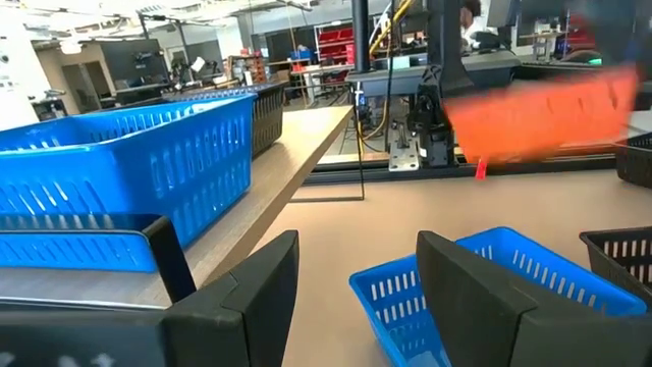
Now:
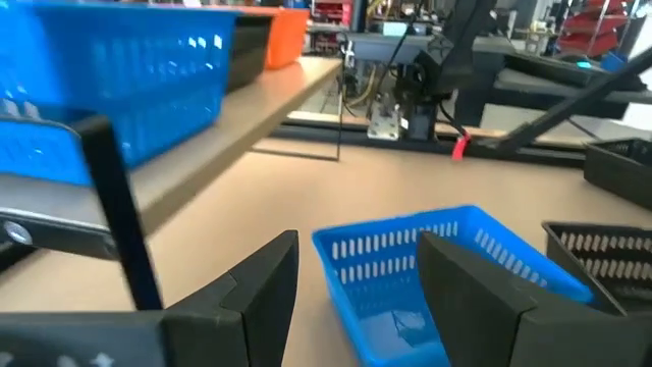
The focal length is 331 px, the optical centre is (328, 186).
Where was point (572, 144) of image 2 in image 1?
[598, 144]
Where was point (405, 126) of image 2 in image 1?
[424, 155]
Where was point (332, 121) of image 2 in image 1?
[352, 161]
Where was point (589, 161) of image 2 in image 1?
[620, 159]
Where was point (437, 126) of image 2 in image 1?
[456, 150]
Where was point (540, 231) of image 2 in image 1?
[582, 242]
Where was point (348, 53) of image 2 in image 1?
[358, 92]
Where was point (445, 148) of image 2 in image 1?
[468, 170]
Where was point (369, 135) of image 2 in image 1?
[390, 169]
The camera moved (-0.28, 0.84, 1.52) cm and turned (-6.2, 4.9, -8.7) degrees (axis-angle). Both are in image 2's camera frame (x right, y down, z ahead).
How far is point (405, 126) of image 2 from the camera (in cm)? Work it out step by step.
Match in image 1: (424, 155)
Lens distortion: small
With the camera's turn undone = (424, 155) rotated by (6.2, -4.9, 8.7) degrees = (401, 132)
Disparity in y = 132 - 126 = 6 px, too small to triangulate
Depth ≈ 54.8 cm
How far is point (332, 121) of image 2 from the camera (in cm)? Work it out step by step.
Match in image 1: (352, 161)
Lens distortion: small
With the camera's turn undone = (352, 161) rotated by (6.2, -4.9, 8.7) degrees = (330, 127)
Disparity in y = 127 - 121 = 6 px, too small to triangulate
Depth ≈ 61.2 cm
